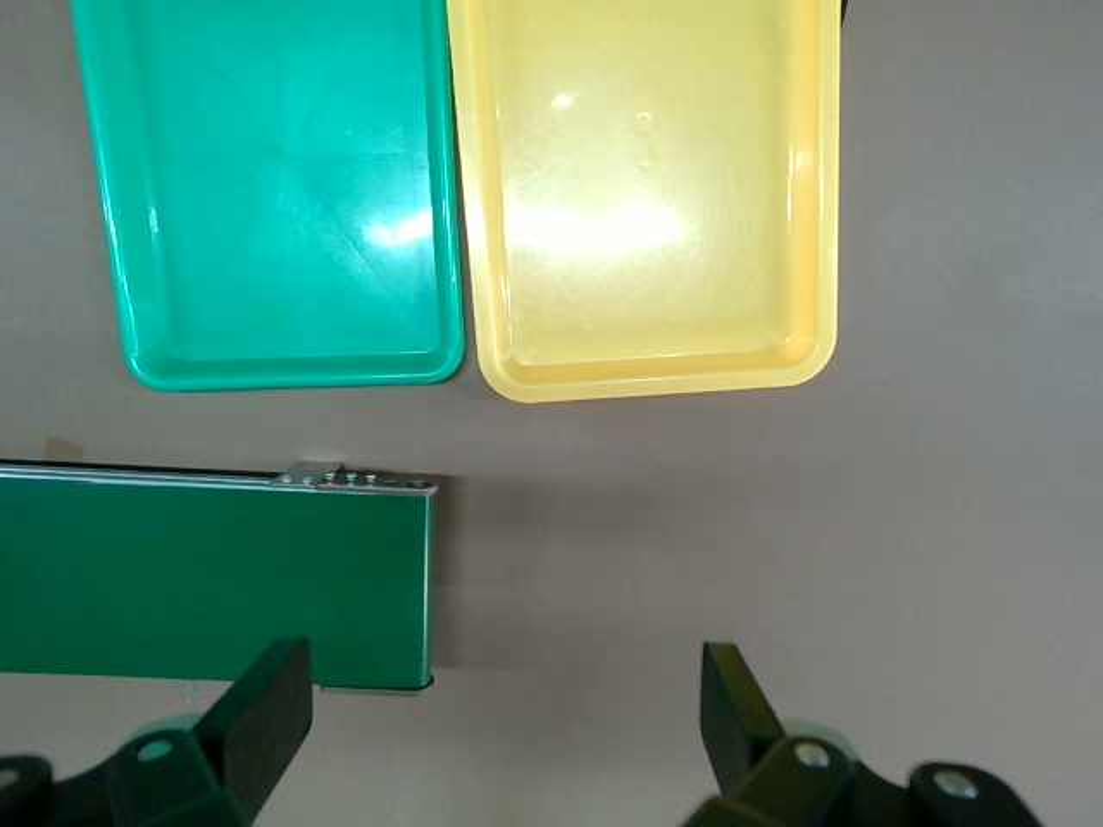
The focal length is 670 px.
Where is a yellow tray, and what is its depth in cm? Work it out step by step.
Position in the image: (648, 142)
Endpoints: (464, 200), (836, 200)
Apparent size = 836 - 464 = 372 px
Physical size ~ 26.6 cm
Depth = focal length * physical size / apparent size = 670 * 26.6 / 372 = 47.9 cm
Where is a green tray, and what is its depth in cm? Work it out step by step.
Position in the image: (273, 133)
Endpoints: (101, 199), (454, 181)
Apparent size = sqrt((454 - 101)**2 + (199 - 181)**2) = 353 px
Physical size ~ 25.3 cm
Depth = focal length * physical size / apparent size = 670 * 25.3 / 353 = 48.0 cm
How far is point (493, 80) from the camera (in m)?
0.479
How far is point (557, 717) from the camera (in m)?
0.577
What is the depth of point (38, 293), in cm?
50.5
